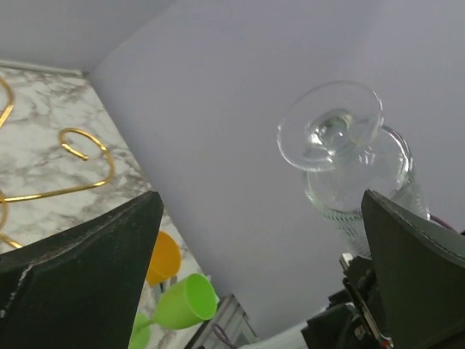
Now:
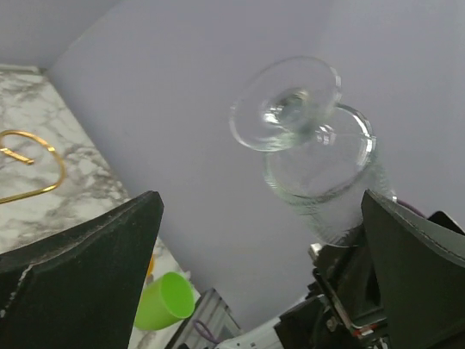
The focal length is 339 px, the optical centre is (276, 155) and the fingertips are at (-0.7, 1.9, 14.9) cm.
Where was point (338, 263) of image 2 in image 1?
[370, 275]
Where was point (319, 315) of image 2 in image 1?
[346, 323]
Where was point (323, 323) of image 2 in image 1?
[351, 331]
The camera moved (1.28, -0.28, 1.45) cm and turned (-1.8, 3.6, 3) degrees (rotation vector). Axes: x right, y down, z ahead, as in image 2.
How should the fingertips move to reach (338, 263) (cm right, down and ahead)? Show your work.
In image 1: (370, 275)
Lens distortion: small
With the camera's turn undone = (370, 275) rotated by (1.8, -3.6, -3) degrees = (352, 257)
Shift in x = 352 − 338 = 14 px
Pixels from centre = 352 − 276 = 76 px
Depth = (focal length × move right − pixels from centre × move ahead) / shift = (339 × 1.28 − 76 × 1.45) / 14 = (433.92 − 110.2) / 14 = 323.72 / 14 = 23.1 cm
Right of the camera = (x − centre x) × depth / focal length = (338 − 276) × 23.1 / 339 = 4.2 cm
Down from the camera = (y − centre y) × depth / focal length = (263 − 155) × 23.1 / 339 = 7.4 cm
Offset = (right, down, depth) − fingertips = (4.2, 7.4, 23.1) − (-0.7, 1.9, 14.9) = (4.9, 5.5, 8.2) cm
Is that point where the fingertips would close? no
